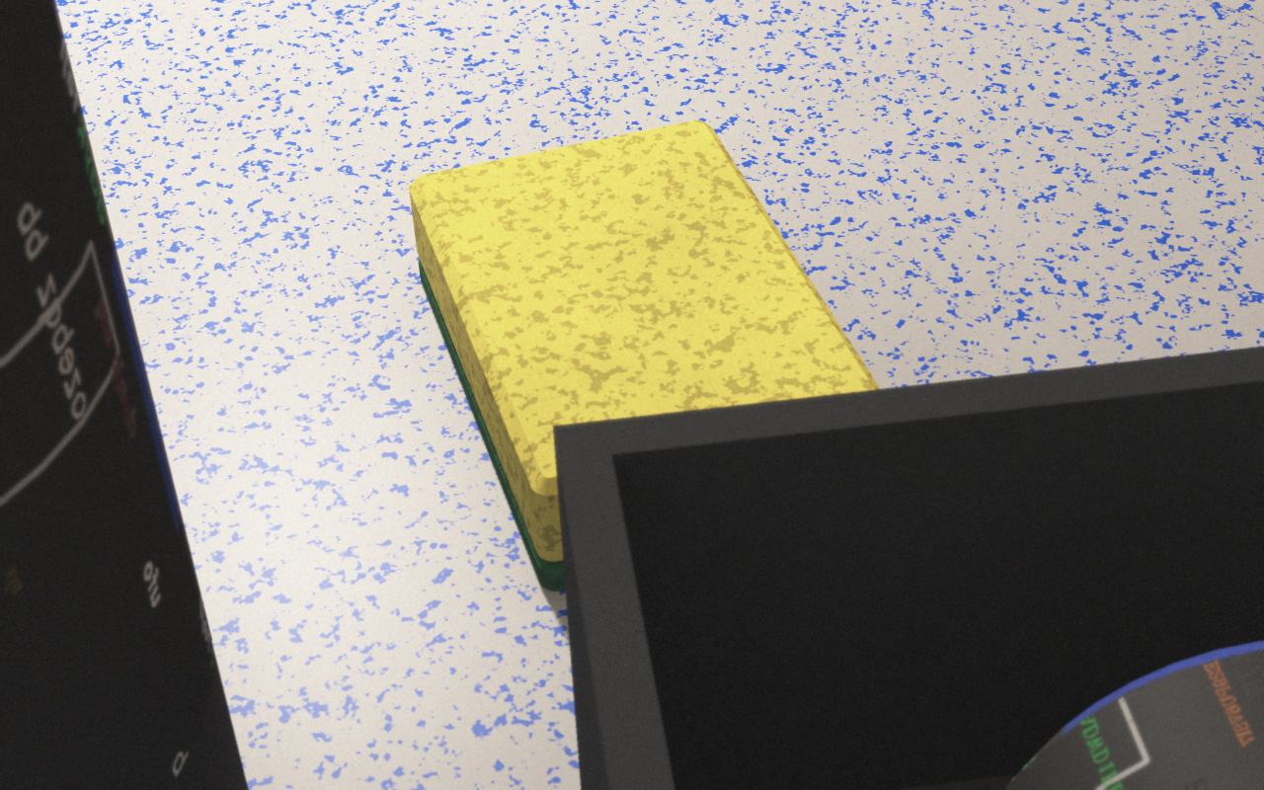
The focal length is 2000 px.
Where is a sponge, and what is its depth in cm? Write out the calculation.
Position in the image: (614, 300)
Edge pixels: (467, 399), (763, 209)
Apparent size = √((763 - 467)² + (399 - 209)²) = 352 px
Actual size ≈ 6.5 cm
Distance from the camera = focal length · actual size / apparent size = 2000 · 6.5 / 352 = 36.9 cm
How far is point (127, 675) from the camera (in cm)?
23.5
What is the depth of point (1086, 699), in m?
0.286
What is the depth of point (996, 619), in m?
0.272
